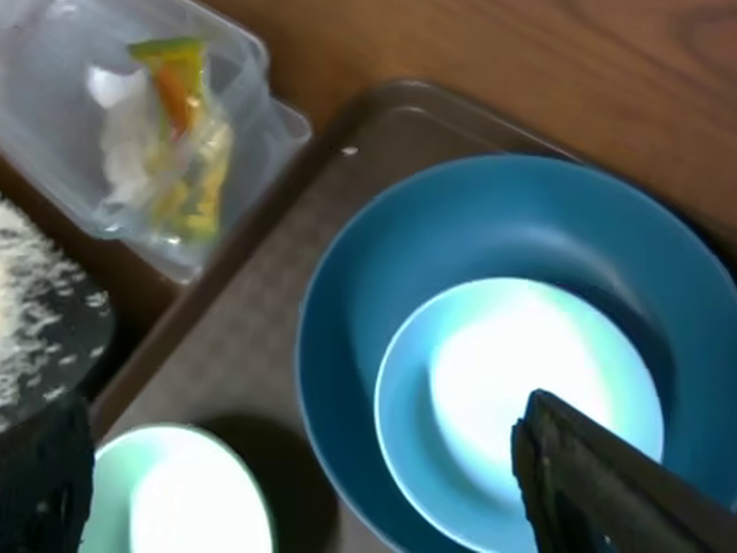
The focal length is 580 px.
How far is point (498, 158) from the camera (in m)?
0.299
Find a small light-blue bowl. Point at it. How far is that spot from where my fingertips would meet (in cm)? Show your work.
Where the fingertips would meet: pixel (294, 442), depth ≈ 9.5 cm
Small light-blue bowl: pixel (504, 339), depth ≈ 29.5 cm
Ahead = object depth − fingertip depth = 29.5 − 9.5 = 20.0 cm
Right of the fingertips ≈ 10.7 cm
Down from the fingertips ≈ 2.1 cm
Distance = √(ahead² + right² + down²) = √(20.0² + 10.7² + 2.1²) = 22.8 cm
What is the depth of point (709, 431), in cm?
24.5
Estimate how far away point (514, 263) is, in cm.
31.5
